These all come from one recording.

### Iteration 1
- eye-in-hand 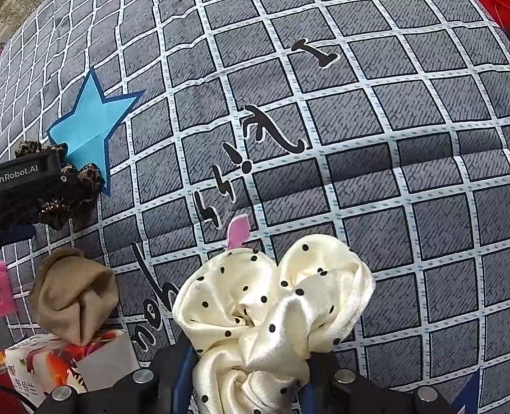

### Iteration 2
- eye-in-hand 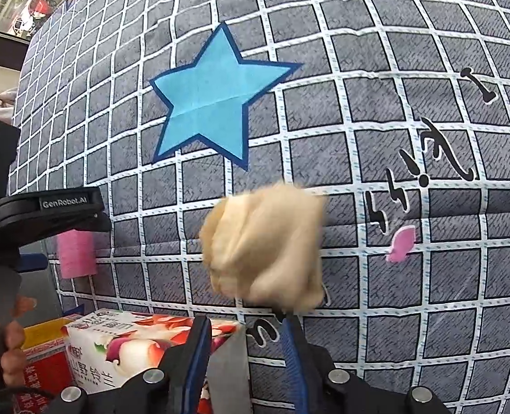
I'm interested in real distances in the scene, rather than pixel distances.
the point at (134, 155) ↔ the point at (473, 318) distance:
32 centimeters
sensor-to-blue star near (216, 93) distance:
22 centimeters
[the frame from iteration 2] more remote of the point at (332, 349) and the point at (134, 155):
the point at (134, 155)
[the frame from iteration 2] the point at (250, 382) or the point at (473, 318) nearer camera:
the point at (473, 318)
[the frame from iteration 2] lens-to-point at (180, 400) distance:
6 centimeters
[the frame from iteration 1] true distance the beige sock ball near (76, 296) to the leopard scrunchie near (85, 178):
9 centimeters
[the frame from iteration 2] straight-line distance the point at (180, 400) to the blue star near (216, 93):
22 centimeters
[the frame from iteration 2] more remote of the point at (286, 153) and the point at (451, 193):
the point at (286, 153)
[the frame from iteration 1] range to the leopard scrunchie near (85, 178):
19 centimeters
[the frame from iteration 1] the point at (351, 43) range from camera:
16 centimeters
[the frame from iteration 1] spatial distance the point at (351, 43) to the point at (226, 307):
18 centimeters
